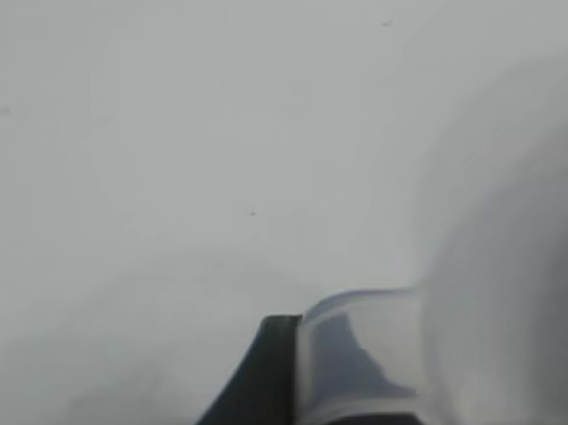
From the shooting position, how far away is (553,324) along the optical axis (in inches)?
7.53

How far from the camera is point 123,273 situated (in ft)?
0.663

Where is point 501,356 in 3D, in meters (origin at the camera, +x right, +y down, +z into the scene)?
(0.055, 0.037, 0.185)

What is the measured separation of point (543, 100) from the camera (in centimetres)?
25.7

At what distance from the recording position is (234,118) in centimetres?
24.9

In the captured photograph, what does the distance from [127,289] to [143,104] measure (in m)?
0.080

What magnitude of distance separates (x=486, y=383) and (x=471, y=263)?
0.123 feet

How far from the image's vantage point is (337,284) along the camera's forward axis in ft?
0.656

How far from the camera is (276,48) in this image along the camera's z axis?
0.278 meters

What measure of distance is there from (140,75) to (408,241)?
119mm

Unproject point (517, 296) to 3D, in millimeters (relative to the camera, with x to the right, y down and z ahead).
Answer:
(64, 23, 197)

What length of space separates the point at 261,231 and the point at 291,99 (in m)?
0.064

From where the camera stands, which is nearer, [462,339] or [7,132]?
[462,339]

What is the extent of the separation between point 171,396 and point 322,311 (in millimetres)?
44

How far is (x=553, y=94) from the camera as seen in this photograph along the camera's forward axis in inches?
10.18

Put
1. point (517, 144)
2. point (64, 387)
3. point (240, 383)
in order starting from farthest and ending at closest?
point (517, 144) > point (64, 387) > point (240, 383)

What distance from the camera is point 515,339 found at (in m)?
0.189

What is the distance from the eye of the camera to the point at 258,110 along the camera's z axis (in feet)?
0.826

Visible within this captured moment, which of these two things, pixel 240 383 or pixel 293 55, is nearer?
pixel 240 383

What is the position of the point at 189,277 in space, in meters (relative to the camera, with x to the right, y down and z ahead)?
(-0.026, 0.018, 0.201)

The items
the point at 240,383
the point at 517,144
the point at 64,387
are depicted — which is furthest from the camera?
the point at 517,144

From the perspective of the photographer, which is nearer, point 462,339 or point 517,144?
point 462,339
